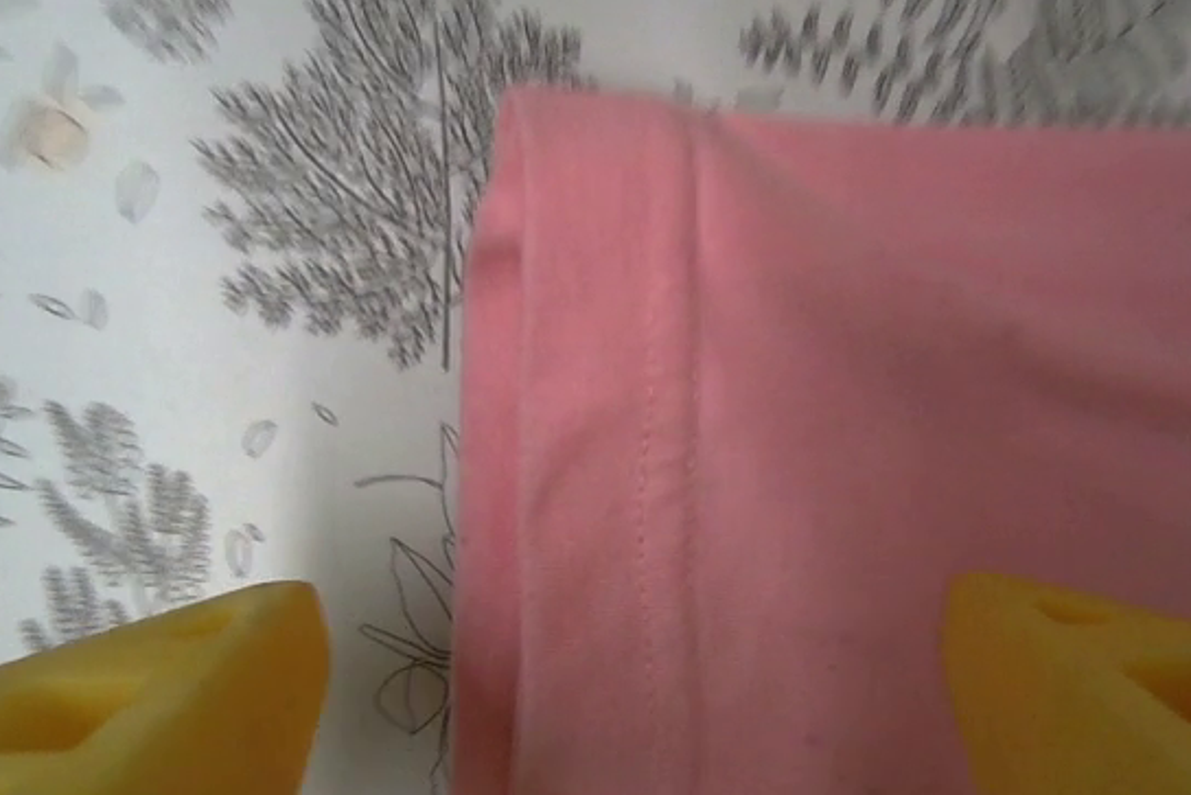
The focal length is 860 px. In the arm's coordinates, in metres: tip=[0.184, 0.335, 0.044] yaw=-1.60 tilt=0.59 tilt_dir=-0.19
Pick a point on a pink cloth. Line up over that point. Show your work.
Pink cloth: at (795, 371)
Going straight down, the gripper lands at: (612, 574)
Gap right in the picture ≈ 0.026 m
Gap up in the picture ≈ 0.028 m
Picture right, in the arm's axes = (cos(yaw), sin(yaw)) = (cos(-1.60), sin(-1.60)) = (-0.029, -1.000)
Picture up, in the arm's axes = (-sin(yaw), cos(yaw)) = (1.000, -0.029)
Move = gap right · picture right + gap up · picture up = 0.026 · (-0.029, -1.000) + 0.028 · (1.000, -0.029) = (0.027, -0.027) m
Target = tip + move = (0.184, 0.335) + (0.027, -0.027) = (0.211, 0.308) m
Distance to move = √(0.027² + (-0.027)²) = 0.038 m
Lined up before the move (within 0.02 m)? 0.038 ≥ 0.02, so no
